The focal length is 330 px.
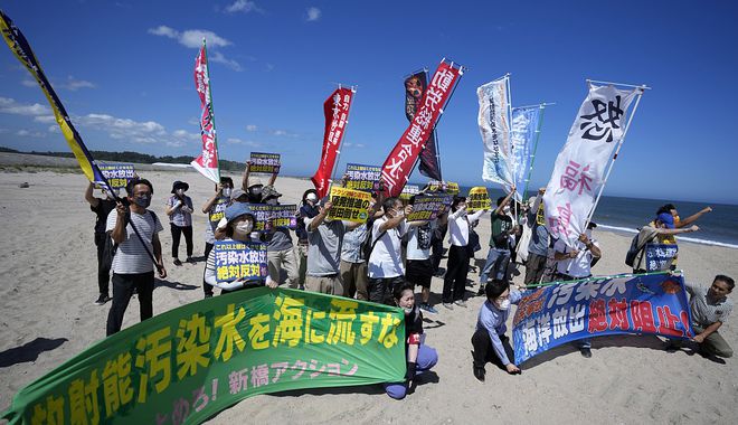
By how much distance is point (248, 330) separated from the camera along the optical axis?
3553 millimetres

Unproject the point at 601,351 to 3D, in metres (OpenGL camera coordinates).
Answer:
(3.76, -2.26, -5.36)

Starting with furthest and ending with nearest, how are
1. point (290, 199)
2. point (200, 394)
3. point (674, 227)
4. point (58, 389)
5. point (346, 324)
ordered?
point (290, 199) → point (674, 227) → point (346, 324) → point (200, 394) → point (58, 389)

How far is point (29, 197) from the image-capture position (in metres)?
17.4

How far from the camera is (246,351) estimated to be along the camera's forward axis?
11.7ft

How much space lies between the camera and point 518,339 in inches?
190

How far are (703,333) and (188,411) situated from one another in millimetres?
7514

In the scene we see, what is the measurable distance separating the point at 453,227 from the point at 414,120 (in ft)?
7.16

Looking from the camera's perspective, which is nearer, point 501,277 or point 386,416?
point 386,416

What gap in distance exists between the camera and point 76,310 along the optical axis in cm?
580

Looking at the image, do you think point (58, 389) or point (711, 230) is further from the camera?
point (711, 230)

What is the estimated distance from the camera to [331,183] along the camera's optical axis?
5.17 metres

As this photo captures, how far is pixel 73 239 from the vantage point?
33.3ft

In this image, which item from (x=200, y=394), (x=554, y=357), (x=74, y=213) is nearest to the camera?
(x=200, y=394)

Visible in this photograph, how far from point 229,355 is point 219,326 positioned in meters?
0.36

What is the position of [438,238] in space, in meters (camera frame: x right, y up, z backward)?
(1.84, -0.69, -8.68)

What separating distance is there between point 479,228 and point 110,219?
19778 mm

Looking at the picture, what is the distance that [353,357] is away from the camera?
13.1ft

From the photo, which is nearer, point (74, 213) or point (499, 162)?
point (499, 162)

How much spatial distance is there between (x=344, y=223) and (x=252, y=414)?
2.64 meters

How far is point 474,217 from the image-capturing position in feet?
23.2

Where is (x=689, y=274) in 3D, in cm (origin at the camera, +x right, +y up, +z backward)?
(1166, -226, -1203)

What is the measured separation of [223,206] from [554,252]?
263 inches
